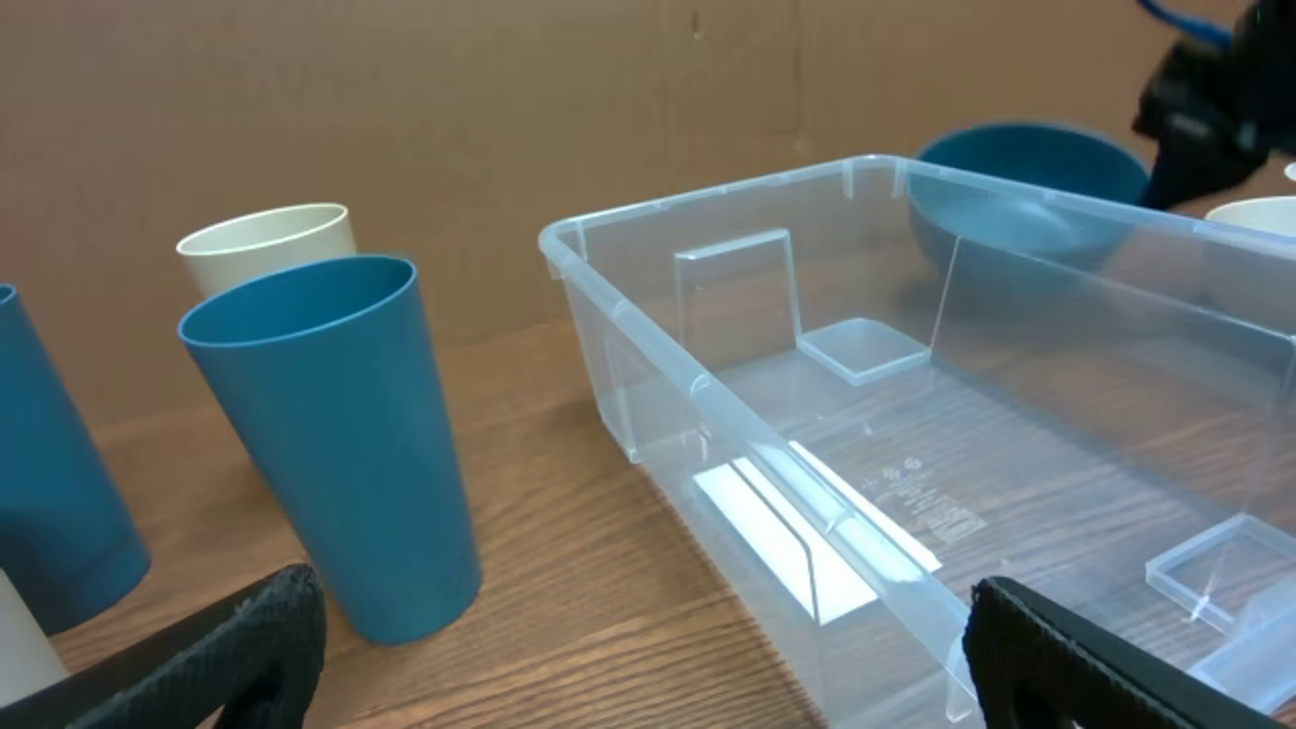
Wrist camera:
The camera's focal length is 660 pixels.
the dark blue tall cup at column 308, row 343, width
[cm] Approx. 7.6 cm.
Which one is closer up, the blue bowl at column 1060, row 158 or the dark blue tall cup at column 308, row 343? The dark blue tall cup.
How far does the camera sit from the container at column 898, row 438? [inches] Approx. 15.9 in.
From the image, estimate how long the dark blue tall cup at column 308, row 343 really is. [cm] Approx. 17.8 cm.
